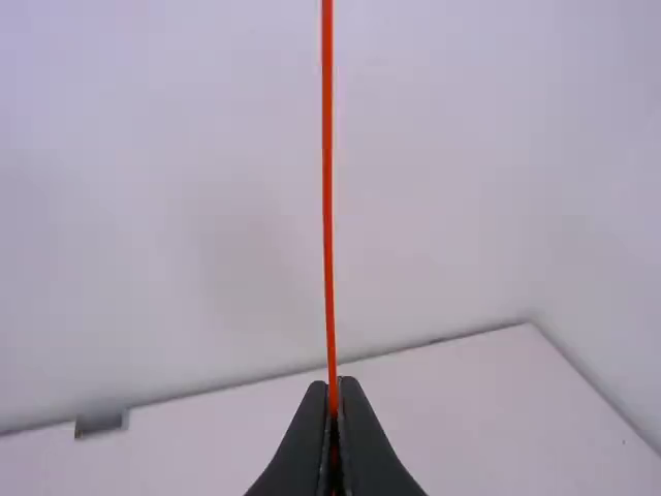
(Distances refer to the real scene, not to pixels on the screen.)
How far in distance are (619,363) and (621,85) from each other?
0.46 metres

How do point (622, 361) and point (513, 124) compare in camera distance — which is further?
point (622, 361)

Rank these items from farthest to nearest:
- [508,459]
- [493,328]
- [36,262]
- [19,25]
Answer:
[493,328]
[508,459]
[36,262]
[19,25]

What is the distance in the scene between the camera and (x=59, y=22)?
1.024 feet

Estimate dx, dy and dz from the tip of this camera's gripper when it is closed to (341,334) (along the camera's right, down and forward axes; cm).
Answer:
(1.5, 9.9, 57.5)

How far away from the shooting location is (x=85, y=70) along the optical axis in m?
0.34

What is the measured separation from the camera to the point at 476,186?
582 millimetres

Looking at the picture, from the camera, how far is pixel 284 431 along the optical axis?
1.928ft

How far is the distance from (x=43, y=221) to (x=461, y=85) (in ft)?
1.55

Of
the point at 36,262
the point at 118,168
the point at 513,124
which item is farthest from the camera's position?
the point at 513,124

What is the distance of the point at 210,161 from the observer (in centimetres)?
42.0

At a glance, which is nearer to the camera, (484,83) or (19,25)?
(19,25)

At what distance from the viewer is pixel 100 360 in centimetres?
52.4

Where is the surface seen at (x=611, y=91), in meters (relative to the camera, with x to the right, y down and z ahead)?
(0.395, -0.228, 0.566)

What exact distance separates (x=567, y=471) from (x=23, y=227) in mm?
773

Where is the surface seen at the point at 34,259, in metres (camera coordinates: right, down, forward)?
(-0.308, 0.007, 0.416)

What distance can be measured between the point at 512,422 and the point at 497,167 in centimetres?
40.9

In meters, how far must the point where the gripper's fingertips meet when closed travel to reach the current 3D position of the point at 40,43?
0.38

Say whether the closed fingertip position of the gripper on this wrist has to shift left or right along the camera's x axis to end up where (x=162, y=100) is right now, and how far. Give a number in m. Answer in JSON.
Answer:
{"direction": "left", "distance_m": 0.156}

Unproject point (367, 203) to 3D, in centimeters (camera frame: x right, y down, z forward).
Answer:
(4.6, -6.5, 52.7)

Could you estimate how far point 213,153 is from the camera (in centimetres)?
41.6

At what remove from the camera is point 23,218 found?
38.8 cm

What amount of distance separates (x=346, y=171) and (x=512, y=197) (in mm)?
296

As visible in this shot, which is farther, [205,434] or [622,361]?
[622,361]

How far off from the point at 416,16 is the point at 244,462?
0.58m

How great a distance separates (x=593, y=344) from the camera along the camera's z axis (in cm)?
73.3

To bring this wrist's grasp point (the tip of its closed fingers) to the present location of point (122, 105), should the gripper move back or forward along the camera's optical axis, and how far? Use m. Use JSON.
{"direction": "forward", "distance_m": 0.266}
